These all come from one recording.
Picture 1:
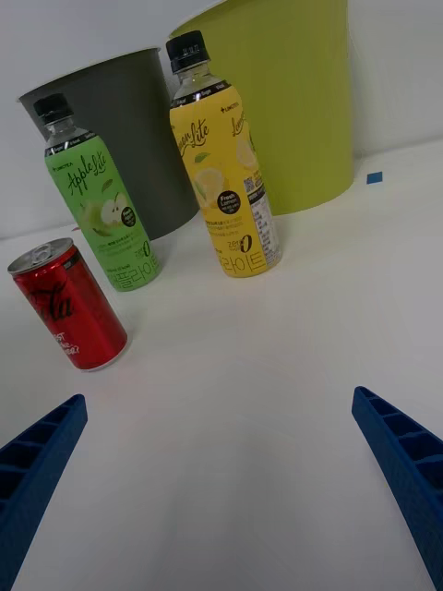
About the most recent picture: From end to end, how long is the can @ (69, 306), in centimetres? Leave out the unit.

11.1

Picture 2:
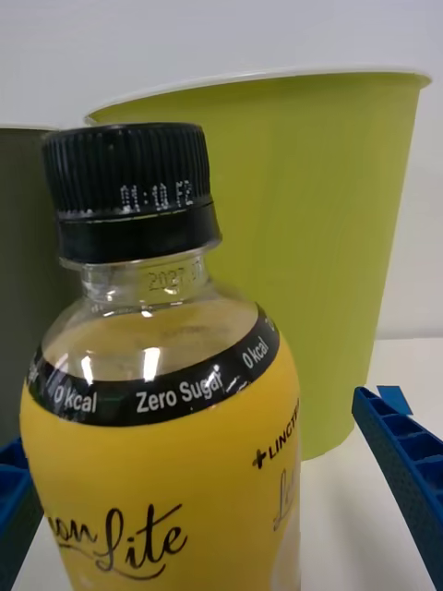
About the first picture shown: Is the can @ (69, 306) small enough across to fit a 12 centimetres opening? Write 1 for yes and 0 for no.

1

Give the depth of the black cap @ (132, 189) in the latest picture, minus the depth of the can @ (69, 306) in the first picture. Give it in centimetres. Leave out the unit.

-22.2

